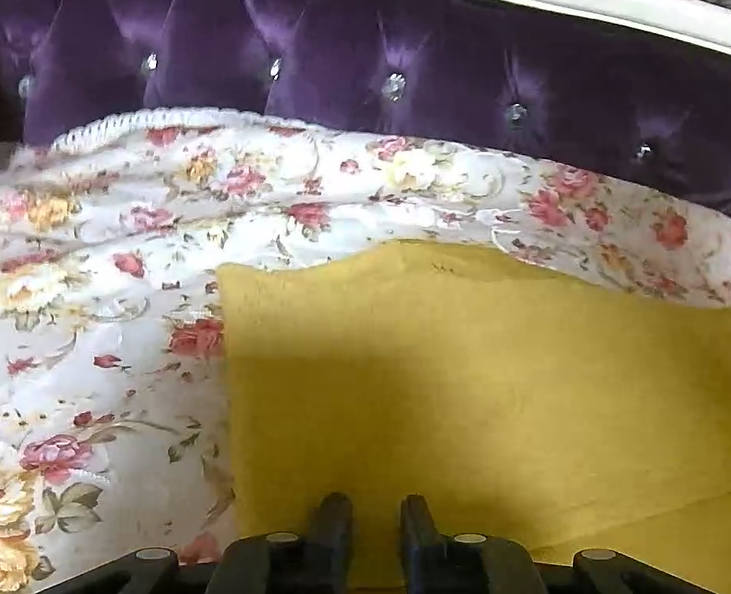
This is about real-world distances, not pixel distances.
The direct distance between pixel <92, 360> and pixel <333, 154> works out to 20.2 centimetres.
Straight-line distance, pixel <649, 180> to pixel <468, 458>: 31.5 centimetres.
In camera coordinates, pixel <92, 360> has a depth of 19.8 centimetres.
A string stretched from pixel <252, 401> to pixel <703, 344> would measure 21.4 centimetres.
